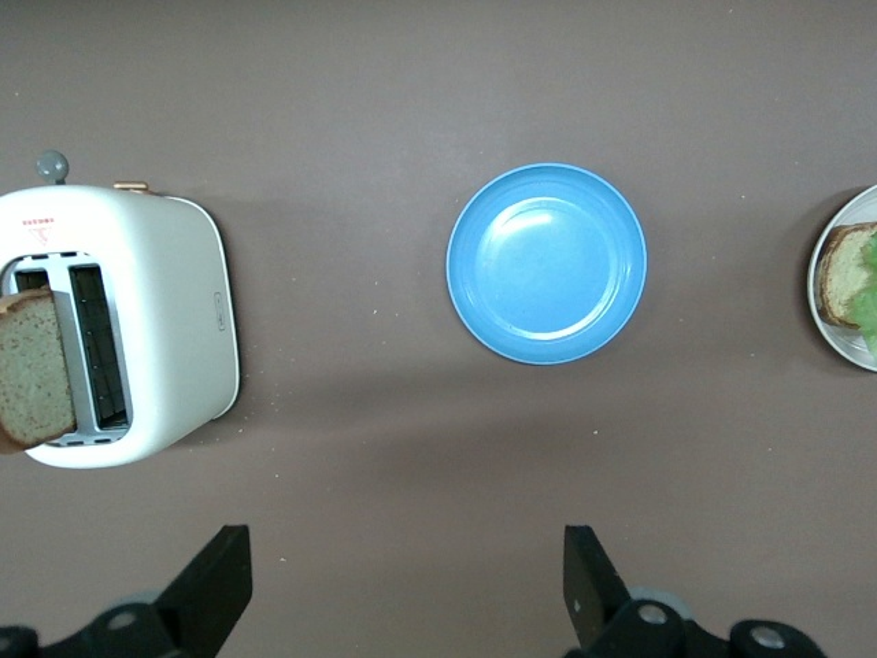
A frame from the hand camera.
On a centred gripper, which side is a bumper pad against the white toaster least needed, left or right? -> right
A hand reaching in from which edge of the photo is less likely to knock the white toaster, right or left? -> right
